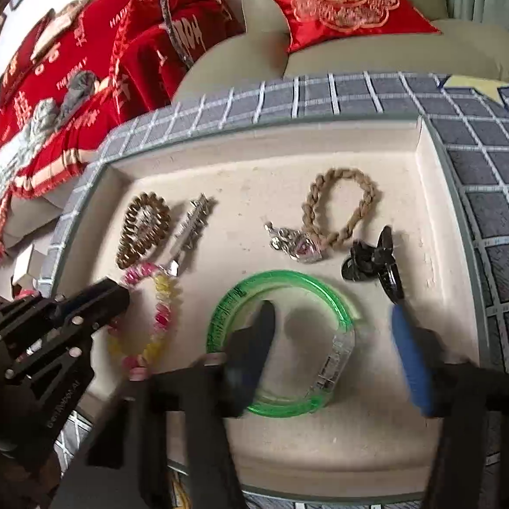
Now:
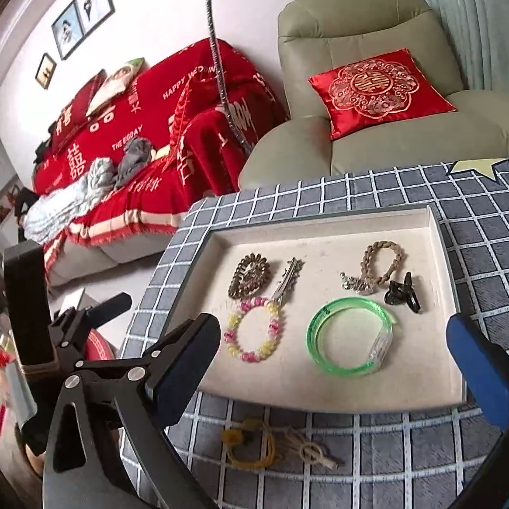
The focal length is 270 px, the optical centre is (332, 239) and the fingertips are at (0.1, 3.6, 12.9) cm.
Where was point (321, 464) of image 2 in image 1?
out of view
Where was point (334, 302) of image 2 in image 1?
[252, 279]
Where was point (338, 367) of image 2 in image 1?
[262, 396]
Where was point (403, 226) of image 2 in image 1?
[376, 147]
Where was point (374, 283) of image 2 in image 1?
[324, 244]
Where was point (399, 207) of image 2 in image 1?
[372, 117]
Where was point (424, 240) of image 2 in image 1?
[410, 170]
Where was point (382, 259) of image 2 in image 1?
[340, 199]
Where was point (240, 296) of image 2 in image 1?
[132, 260]
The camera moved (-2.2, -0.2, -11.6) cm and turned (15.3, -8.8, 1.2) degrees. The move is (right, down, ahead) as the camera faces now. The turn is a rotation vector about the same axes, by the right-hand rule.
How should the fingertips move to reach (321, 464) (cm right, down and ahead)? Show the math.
In image 1: out of view, so can't triangulate
Depth ≈ 15.6 cm
Right of the camera ≈ -0.8 cm
Down from the camera ≈ 17.6 cm
From the fingertips = (right, down, depth) - fingertips = (-0.8, 17.6, 15.6) - (0.1, 3.6, 12.9) = (-0.9, 14.0, 2.7) cm
Would the fingertips close on that exact spot? no
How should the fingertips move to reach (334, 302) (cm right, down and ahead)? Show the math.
In image 1: (252, 279)
Lens distortion: small
Corrected for the turn = (252, 279) rotated by (-15.3, 8.8, -1.2) degrees = (293, 356)
Parallax in y = 356 - 302 = 54 px
Pixels from centre = 356 - 239 = 117 px
Depth = (focal length · move down - pixels from centre · move ahead) / parallax = (270 · (-0.2) - 117 · (-11.6)) / 54 = (-54 - (-1357.2)) / 54 = 1303.2 / 54 = 24.1 cm
Right of the camera = (x - centre x) · depth / focal length = (334 - 332) · 24.1 / 270 = 0.2 cm
Down from the camera = (y - centre y) · depth / focal length = (302 - 239) · 24.1 / 270 = 5.6 cm
From the fingertips = (right, down, depth) - fingertips = (0.2, 5.6, 24.1) - (0.1, 3.6, 12.9) = (0.1, 2.0, 11.2) cm
Would the fingertips close on that exact spot? no
